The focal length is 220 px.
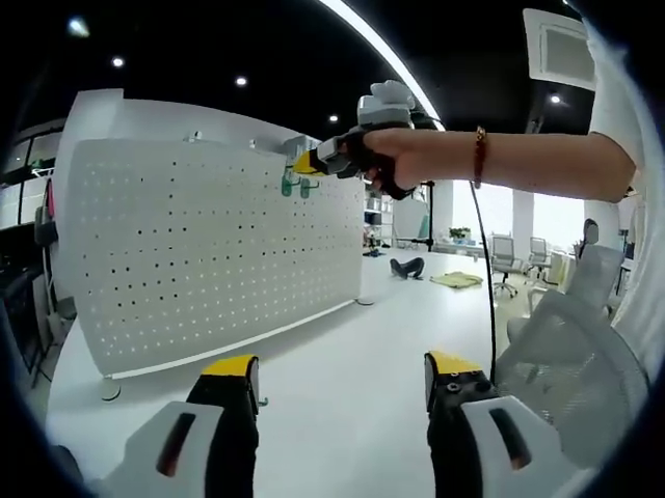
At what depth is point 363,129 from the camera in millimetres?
234

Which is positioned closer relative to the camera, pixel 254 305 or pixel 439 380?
pixel 439 380

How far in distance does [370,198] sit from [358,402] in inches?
172.20

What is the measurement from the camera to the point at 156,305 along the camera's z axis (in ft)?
0.82

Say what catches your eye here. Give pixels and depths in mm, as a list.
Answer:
- table [344,384]: 298 mm

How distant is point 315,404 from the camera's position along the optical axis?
0.25 m

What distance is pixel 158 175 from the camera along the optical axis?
0.759 ft

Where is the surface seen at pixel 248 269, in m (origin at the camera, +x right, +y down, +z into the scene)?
(-0.165, 0.028, 0.386)

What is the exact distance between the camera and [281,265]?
44.5 cm

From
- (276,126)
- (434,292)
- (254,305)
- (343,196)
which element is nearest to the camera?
(254,305)

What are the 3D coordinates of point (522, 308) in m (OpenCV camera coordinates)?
(2.546, 0.752, 2.164)

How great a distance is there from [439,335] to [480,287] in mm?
543

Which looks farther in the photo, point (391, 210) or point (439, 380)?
point (391, 210)

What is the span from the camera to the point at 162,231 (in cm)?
25.3

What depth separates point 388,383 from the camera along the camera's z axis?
297 mm

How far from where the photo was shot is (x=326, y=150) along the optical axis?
0.26m

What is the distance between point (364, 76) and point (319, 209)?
2.77m

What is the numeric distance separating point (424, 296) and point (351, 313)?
305mm
